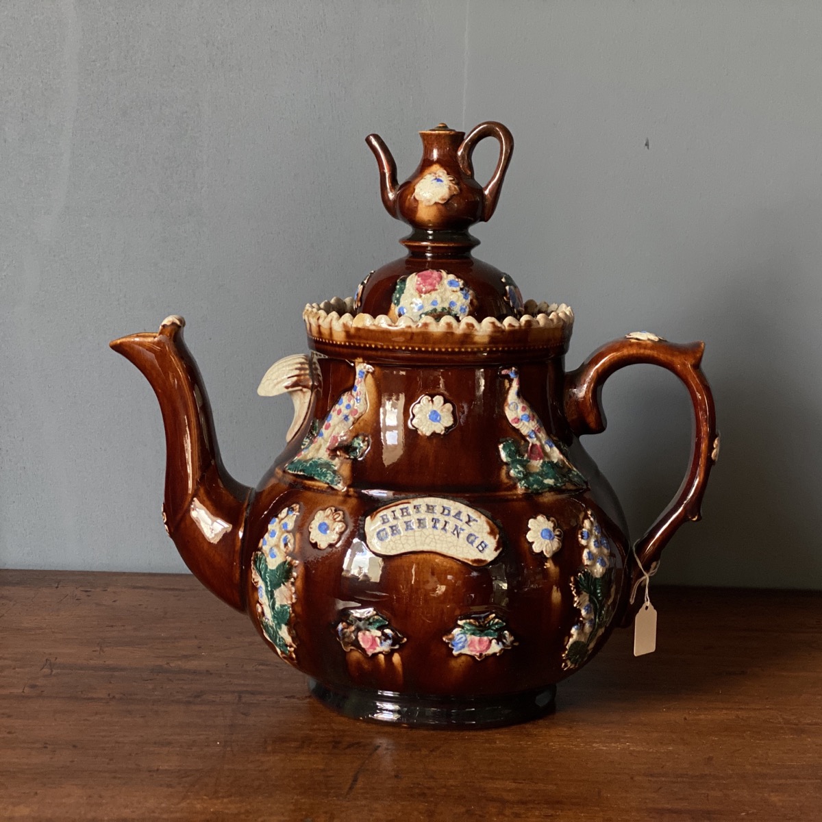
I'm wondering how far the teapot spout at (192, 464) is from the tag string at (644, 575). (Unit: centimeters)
About 25.8 centimeters.
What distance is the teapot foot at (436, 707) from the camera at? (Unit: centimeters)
Approximately 91.9 centimeters.
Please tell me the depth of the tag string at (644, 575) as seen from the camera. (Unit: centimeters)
Roughly 94.4 centimeters.
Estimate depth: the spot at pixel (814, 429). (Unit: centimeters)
I'd estimate 117.6 centimeters.
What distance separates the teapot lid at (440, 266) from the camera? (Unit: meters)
0.927 meters from the camera.
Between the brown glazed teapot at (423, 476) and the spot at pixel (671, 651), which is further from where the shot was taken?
The spot at pixel (671, 651) is the farther one.
